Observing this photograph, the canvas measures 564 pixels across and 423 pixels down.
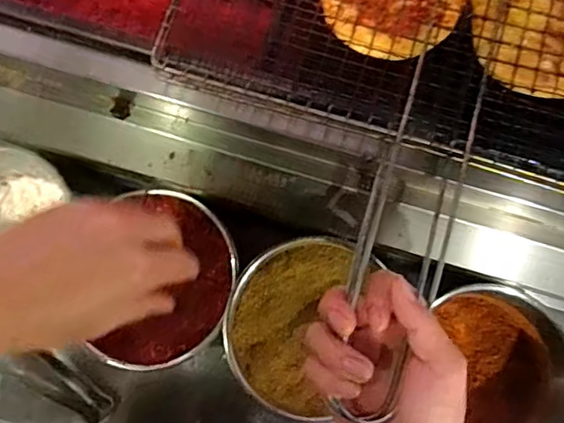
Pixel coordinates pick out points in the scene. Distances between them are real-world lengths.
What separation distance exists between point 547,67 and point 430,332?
194mm

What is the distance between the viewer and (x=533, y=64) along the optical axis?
1.202 ft

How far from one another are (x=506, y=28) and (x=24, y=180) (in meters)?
0.503

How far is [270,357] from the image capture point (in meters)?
0.512

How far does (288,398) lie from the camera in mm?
499

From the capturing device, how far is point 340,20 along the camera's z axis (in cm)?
38.1

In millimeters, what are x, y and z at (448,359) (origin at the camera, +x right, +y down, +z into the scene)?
(96, 84, 322)

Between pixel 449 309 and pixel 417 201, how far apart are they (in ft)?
0.591

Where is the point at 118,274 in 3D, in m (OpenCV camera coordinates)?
(-0.087, 0.033, 0.309)

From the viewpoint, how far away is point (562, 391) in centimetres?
48.7

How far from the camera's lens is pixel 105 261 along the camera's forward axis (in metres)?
0.305

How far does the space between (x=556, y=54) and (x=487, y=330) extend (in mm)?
293

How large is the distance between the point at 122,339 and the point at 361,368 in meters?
0.254

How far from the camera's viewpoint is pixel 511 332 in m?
0.556

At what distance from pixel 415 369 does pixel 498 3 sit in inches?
9.81

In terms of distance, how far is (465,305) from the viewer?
555 millimetres

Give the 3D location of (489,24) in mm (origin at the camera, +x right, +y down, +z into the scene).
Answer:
(143, -127, 371)

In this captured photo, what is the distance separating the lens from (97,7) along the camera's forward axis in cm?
60.9
